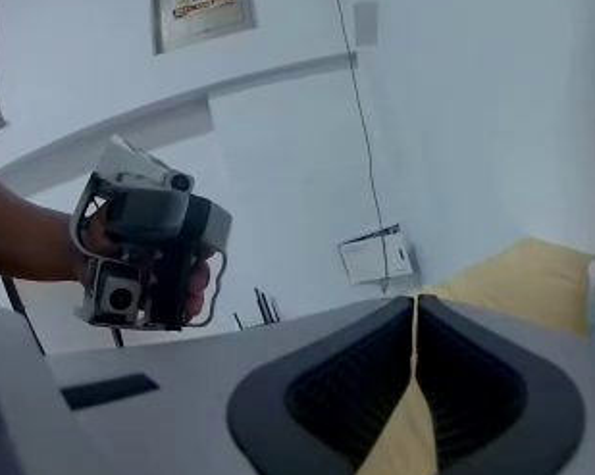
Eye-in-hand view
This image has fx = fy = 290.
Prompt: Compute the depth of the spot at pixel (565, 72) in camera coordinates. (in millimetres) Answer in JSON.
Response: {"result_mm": 267}

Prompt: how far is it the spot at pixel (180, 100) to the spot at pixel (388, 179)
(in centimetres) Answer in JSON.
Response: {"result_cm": 97.0}

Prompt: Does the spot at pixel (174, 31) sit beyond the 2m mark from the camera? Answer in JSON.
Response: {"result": false}

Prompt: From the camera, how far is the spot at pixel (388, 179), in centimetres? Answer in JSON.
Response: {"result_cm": 121.2}

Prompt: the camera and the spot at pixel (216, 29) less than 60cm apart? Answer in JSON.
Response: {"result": false}

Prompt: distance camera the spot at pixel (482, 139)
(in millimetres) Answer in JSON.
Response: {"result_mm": 563}

